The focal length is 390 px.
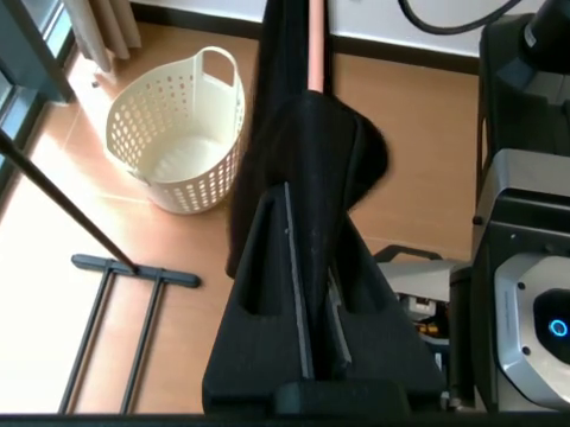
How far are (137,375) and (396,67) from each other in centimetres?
143.3

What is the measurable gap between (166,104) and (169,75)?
0.335ft

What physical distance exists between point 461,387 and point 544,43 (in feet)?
1.339

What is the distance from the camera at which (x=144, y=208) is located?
1.248m

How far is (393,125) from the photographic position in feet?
4.753

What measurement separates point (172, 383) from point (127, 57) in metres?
1.175

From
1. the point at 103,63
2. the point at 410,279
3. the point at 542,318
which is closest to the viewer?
the point at 542,318

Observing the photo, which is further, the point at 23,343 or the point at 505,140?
the point at 23,343

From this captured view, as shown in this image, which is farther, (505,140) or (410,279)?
(410,279)

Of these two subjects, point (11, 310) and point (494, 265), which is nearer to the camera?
point (494, 265)

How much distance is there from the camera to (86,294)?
1124mm

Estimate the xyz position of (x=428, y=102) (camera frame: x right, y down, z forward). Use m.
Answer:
(0.545, -0.426, 1.493)

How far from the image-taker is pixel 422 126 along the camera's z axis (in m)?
1.452

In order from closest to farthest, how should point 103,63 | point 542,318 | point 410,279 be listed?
point 542,318 < point 410,279 < point 103,63

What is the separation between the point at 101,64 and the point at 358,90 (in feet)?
3.173

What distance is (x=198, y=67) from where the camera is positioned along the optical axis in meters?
1.115

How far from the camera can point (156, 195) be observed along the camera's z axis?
1.103m

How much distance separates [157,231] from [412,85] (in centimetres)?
110.5

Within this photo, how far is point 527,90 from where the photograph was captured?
0.464 meters

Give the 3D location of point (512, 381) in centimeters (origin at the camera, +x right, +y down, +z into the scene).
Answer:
(21.1, 15.6, 36.4)

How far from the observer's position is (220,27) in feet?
4.939

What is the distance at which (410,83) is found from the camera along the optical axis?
152.4cm

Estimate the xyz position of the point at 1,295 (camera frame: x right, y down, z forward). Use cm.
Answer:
(-84.5, 24.6, 110.6)
